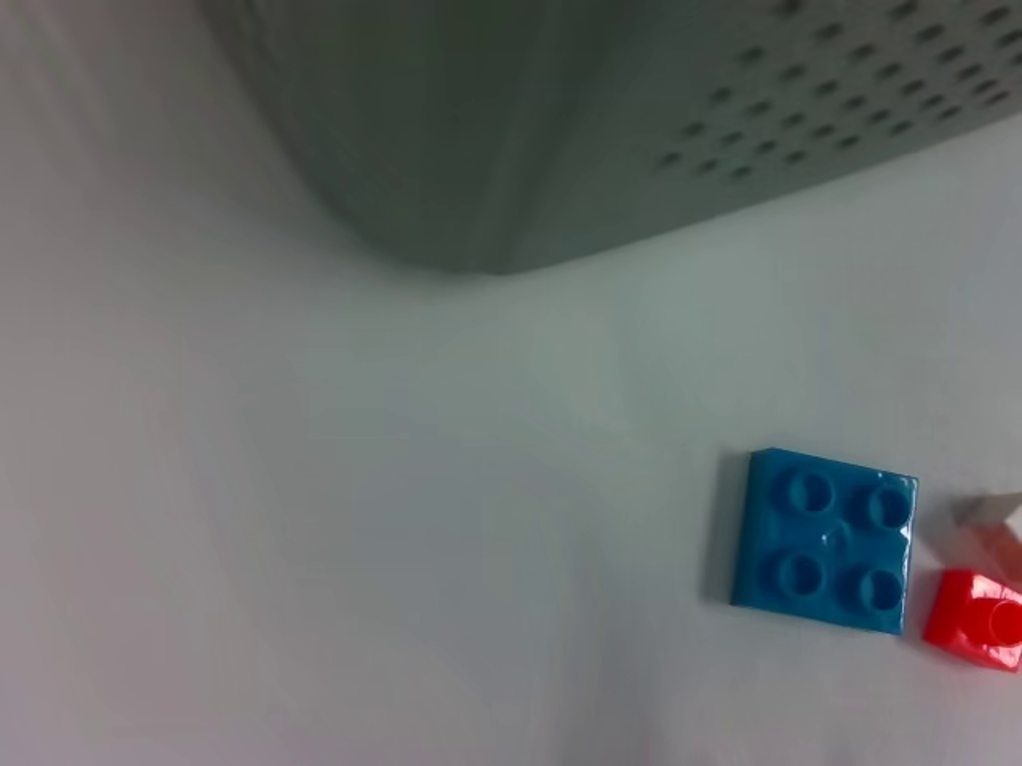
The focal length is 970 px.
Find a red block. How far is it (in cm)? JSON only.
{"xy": [974, 623], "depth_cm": 19.2}
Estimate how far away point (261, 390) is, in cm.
18.6
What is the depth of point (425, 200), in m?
0.144
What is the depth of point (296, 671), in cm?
17.9
